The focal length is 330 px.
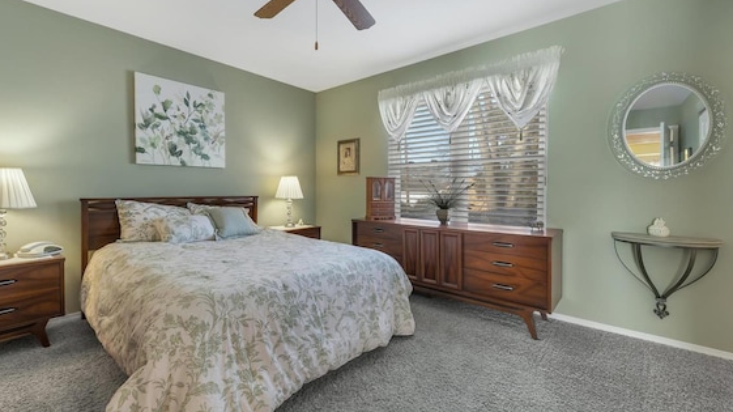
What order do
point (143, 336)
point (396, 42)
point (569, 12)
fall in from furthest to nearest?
1. point (396, 42)
2. point (569, 12)
3. point (143, 336)

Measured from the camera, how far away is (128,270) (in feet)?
6.58

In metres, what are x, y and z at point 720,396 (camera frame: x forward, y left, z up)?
(1.94, -1.99, -1.07)

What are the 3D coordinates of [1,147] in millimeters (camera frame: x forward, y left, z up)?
(2438, 2887, 467)

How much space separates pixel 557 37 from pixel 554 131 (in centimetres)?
83

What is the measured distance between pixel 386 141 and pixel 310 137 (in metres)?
1.34

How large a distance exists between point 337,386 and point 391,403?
334 millimetres

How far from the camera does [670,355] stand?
2.39 meters

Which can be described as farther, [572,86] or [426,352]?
[572,86]

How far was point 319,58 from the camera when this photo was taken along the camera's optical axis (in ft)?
12.1

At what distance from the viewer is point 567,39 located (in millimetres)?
2880

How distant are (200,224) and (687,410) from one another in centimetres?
350

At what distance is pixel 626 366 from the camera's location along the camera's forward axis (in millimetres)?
2233

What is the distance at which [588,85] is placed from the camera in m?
2.80

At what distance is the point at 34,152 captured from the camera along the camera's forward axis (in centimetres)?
258

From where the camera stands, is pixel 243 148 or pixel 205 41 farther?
pixel 243 148

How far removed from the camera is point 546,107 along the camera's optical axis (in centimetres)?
301

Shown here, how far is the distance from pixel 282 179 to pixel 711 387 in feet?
13.3

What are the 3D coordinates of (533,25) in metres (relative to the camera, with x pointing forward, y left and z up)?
(3.00, -1.51, 1.64)

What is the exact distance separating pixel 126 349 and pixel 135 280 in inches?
15.5

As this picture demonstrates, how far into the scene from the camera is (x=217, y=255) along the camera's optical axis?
2.30 metres

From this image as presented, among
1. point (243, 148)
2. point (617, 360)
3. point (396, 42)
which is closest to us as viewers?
point (617, 360)
